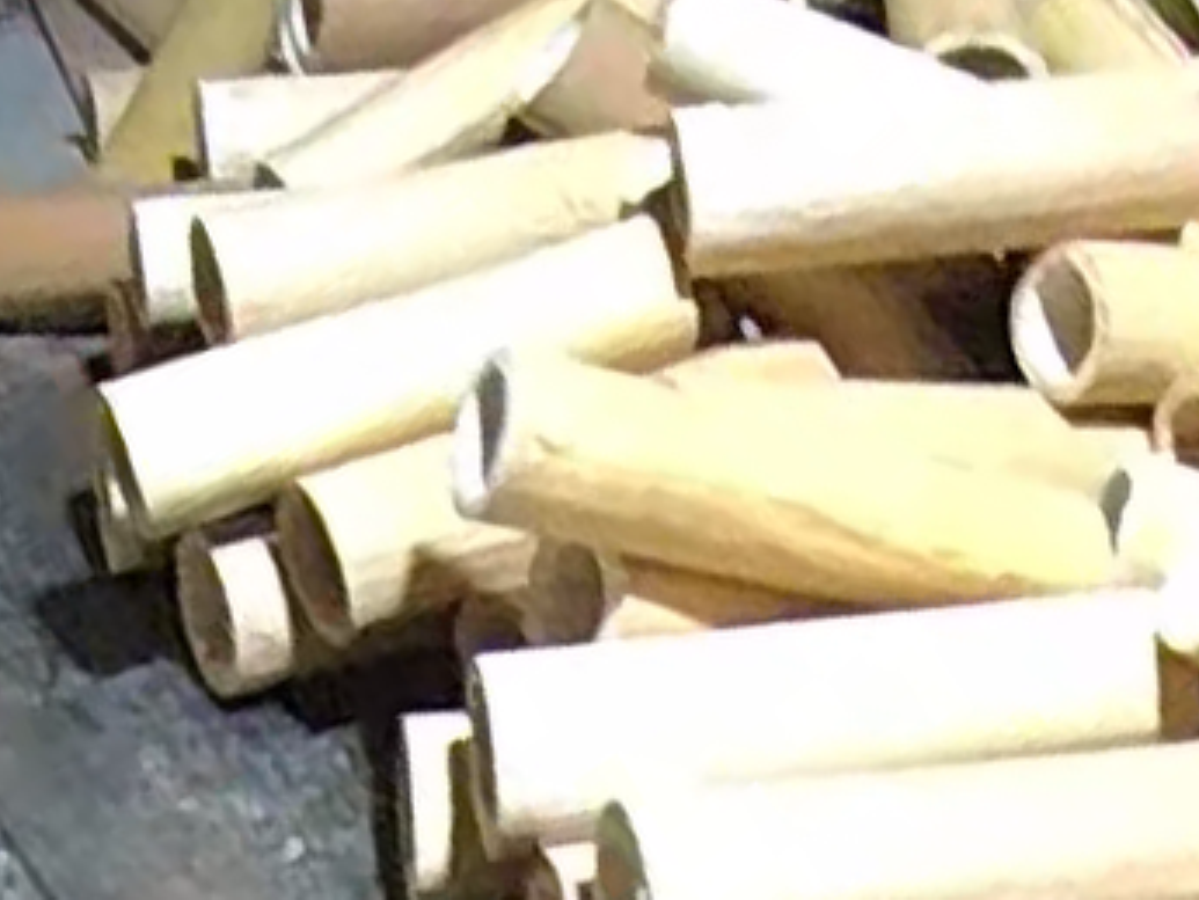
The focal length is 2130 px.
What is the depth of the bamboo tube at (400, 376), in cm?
64.1
